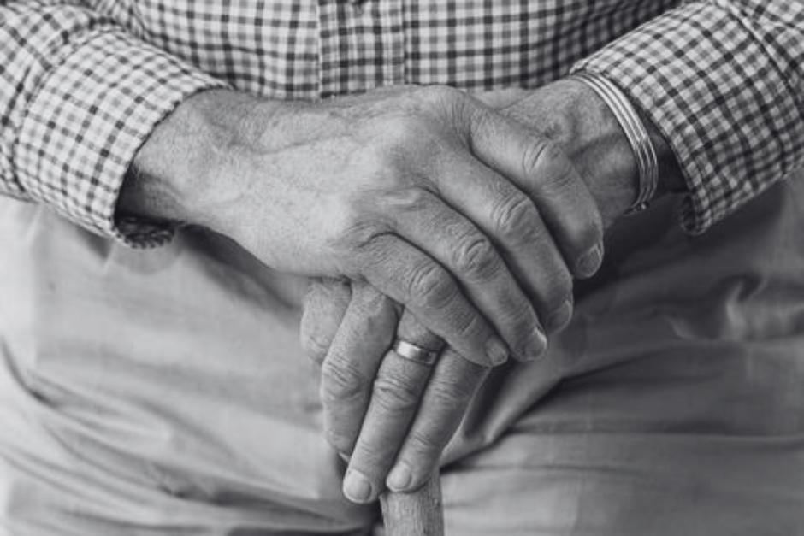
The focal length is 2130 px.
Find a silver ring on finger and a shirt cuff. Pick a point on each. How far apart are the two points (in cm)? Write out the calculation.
Silver ring on finger: at (415, 352), depth ≈ 98.3 cm
Shirt cuff: at (99, 128), depth ≈ 104.5 cm
Difference in the image plane ≈ 18.8 cm
Depth difference = 104.5 − 98.3 = 6.2 cm
Distance = √(difference in the image plane² + depth difference²) = √(18.8² + 6.2²) = 19.8 cm
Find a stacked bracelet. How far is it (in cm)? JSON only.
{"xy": [630, 135], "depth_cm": 101.5}
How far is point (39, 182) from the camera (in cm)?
107.2
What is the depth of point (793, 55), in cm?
103.4
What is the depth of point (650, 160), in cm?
101.8
